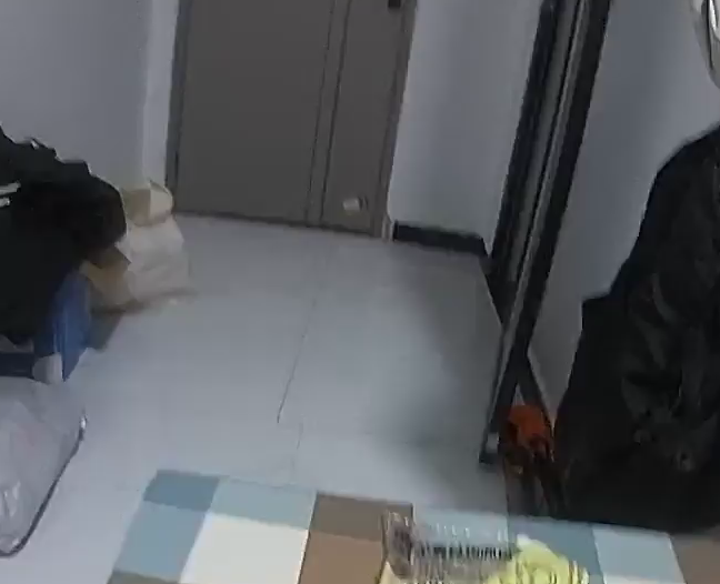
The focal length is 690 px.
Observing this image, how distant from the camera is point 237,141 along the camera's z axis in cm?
252.8

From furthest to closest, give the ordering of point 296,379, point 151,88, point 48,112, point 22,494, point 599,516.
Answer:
point 151,88 → point 48,112 → point 296,379 → point 22,494 → point 599,516

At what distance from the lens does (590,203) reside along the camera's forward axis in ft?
4.050

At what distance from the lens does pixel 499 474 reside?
1.224 meters

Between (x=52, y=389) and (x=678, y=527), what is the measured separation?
100.8cm

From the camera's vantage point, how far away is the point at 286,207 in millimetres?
2609

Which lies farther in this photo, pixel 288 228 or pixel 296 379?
pixel 288 228

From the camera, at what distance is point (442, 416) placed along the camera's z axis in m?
1.400

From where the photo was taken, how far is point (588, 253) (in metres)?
1.197

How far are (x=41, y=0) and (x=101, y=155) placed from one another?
675 mm

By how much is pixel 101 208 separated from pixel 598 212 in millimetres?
917

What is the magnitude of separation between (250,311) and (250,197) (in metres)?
0.934

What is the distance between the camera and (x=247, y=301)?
1.846m

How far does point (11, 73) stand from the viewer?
140.7 cm

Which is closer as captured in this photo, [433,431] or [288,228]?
[433,431]

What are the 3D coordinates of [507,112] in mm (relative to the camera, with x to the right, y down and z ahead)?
(531, -677, 2430)

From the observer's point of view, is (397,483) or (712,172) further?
(397,483)

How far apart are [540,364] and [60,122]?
1.380 m

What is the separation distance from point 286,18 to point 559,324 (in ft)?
5.321

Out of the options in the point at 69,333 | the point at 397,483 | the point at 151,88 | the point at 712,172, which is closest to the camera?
the point at 712,172

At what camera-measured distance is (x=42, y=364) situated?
1286 millimetres

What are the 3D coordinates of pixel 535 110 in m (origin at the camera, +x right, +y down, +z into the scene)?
(0.548, -0.600, 2.097)

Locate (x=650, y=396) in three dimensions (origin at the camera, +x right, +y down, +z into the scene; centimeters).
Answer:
(26.5, 8.4, 58.0)
